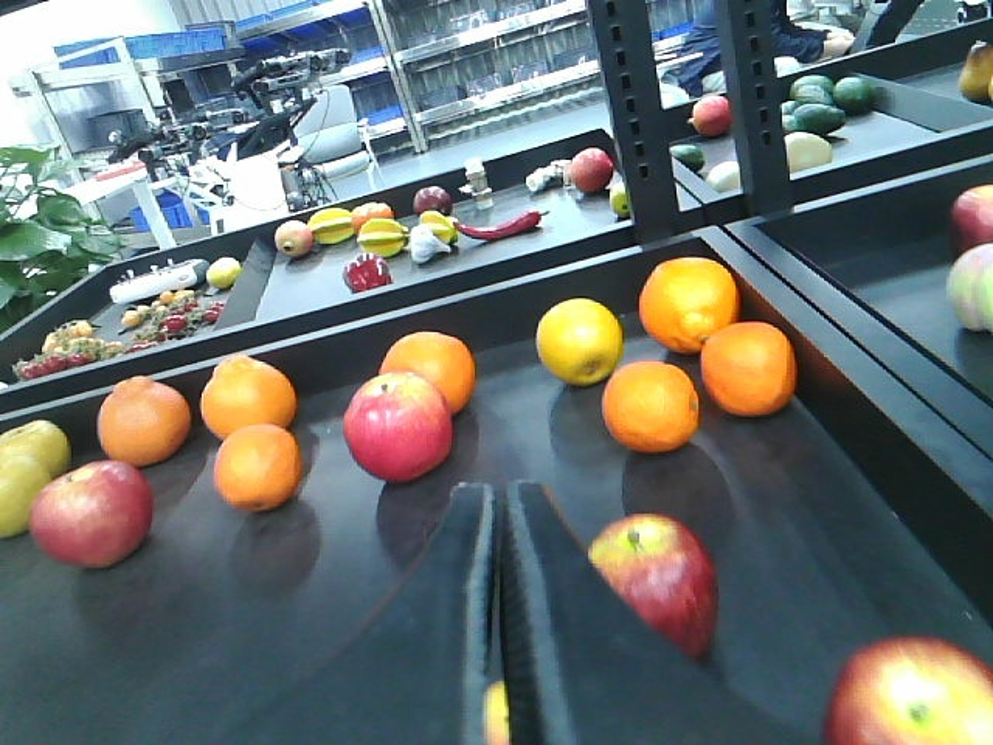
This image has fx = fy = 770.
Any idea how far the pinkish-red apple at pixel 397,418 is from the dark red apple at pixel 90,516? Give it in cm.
Approximately 25.7 centimetres.
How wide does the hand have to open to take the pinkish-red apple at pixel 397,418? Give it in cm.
It's about 8.6 centimetres across.
